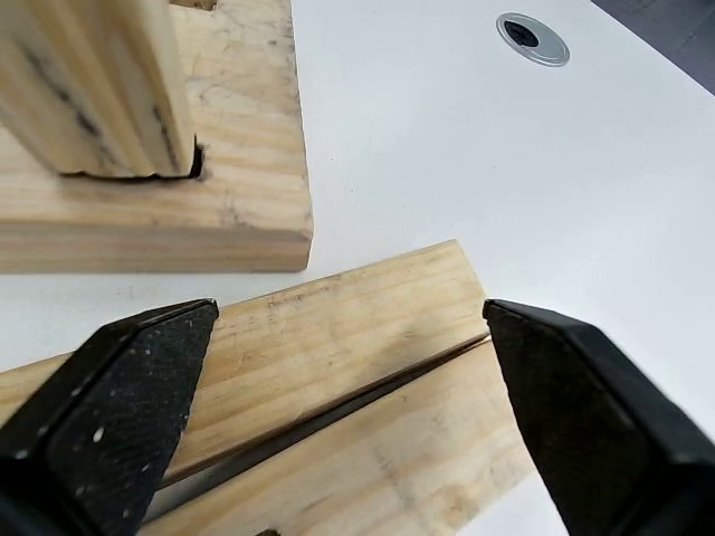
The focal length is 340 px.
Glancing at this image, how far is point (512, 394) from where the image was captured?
83mm

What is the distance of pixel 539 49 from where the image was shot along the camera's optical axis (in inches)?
9.30

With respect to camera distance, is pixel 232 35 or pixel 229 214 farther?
pixel 232 35

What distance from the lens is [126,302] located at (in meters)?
0.108

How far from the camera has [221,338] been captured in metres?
0.096

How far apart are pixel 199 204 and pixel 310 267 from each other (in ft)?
0.141

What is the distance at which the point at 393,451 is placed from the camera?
0.094 m

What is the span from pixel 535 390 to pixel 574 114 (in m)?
0.216

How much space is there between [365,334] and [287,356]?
0.081 feet

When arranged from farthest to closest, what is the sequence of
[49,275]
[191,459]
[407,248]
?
[407,248] > [49,275] > [191,459]

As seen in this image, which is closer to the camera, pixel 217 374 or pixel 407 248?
pixel 217 374

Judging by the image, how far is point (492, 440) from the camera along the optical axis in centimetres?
10.3

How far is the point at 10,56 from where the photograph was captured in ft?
0.203

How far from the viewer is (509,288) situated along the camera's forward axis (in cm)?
14.6

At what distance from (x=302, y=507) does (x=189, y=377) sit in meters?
0.043

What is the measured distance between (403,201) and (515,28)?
0.195m

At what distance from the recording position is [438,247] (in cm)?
12.4

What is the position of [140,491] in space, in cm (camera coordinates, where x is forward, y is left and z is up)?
(6.4, 4.0, -3.8)

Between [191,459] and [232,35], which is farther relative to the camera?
[232,35]

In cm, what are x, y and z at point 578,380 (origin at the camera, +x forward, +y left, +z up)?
(6.0, -4.0, -1.6)

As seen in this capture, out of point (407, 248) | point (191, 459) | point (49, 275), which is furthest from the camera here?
point (407, 248)

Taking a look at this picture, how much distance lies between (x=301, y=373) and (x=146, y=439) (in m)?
0.040

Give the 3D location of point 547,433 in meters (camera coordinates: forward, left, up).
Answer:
(0.069, -0.040, -0.029)
